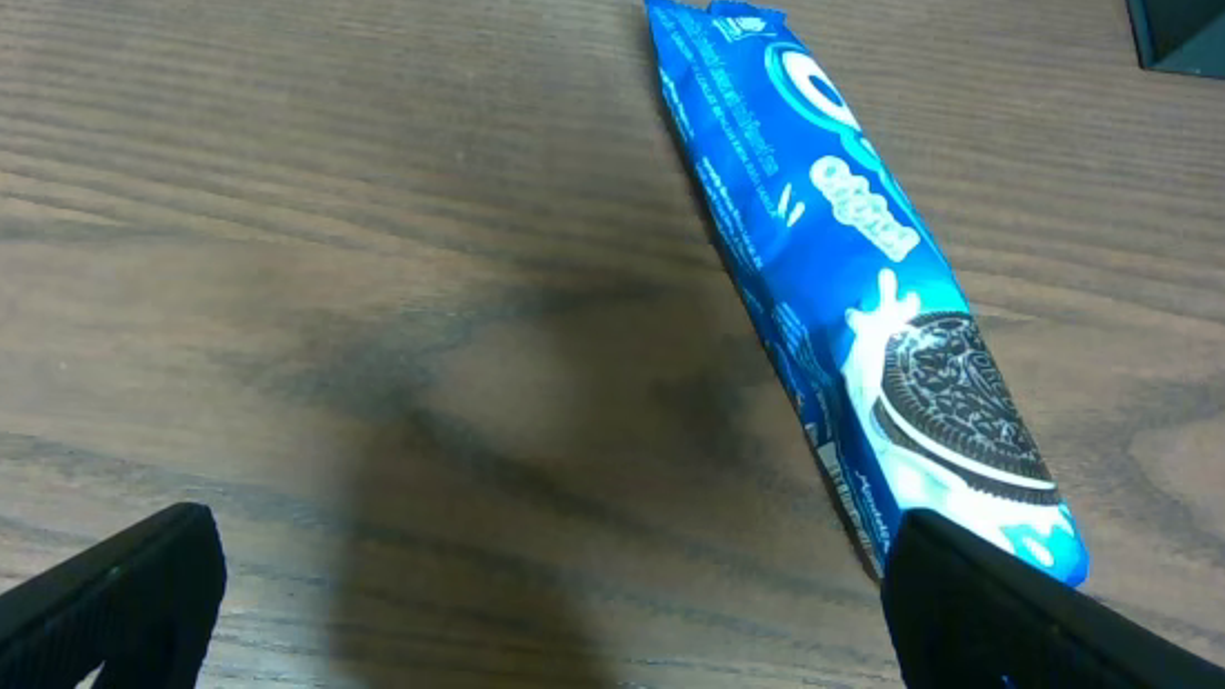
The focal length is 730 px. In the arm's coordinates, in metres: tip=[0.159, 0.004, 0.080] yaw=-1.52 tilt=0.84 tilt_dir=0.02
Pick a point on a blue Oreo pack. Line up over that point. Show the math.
Blue Oreo pack: at (921, 436)
Where the gripper would land: (526, 562)
Error right in the image ≈ 0.084 m
Error up in the image ≈ 0.026 m
Image right, in the arm's axes = (cos(yaw), sin(yaw)) = (cos(-1.52), sin(-1.52)) = (0.051, -0.999)
Image up, in the arm's axes = (-sin(yaw), cos(yaw)) = (0.999, 0.051)
Move = error right × image right + error up × image up = 0.084 × (0.051, -0.999) + 0.026 × (0.999, 0.051) = (0.030, -0.083) m
Target = tip + move = (0.159, 0.004) + (0.030, -0.083) = (0.189, -0.079) m
Length of the move = √(0.030² + (-0.083)²) = 0.088 m
Already lined up (within 0.02 m)? 0.088 ≥ 0.02, so no
